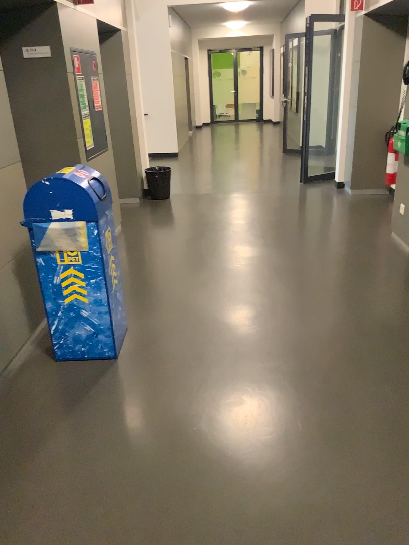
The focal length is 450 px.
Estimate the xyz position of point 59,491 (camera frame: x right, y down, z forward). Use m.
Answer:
(-0.57, 0.89, 1.80)

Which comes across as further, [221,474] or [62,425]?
[62,425]

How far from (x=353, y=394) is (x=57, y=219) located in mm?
1739

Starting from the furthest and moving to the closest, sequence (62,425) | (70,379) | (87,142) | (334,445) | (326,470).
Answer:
(87,142) > (70,379) > (62,425) > (334,445) > (326,470)

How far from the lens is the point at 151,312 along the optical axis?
10.5ft

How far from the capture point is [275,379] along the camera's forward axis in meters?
2.42

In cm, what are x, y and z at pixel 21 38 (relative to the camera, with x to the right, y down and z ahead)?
(-138, -173, 344)

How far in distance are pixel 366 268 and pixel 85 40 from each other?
9.84ft

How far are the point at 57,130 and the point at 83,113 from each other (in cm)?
28

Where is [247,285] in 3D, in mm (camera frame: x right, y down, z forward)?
(339, 146, 3531)

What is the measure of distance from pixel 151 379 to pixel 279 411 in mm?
717

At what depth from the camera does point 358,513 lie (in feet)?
5.43

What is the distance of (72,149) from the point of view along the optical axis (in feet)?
12.6

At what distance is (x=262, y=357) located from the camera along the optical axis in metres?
2.61

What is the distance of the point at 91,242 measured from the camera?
8.05 feet

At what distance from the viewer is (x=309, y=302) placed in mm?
3223

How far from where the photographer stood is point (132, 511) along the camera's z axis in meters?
1.70

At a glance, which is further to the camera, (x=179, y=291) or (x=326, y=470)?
(x=179, y=291)

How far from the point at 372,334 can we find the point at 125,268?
84.3 inches

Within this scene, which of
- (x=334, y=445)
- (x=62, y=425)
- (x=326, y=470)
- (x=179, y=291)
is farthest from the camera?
(x=179, y=291)

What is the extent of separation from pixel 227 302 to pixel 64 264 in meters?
1.30

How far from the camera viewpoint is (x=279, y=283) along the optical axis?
3539 millimetres
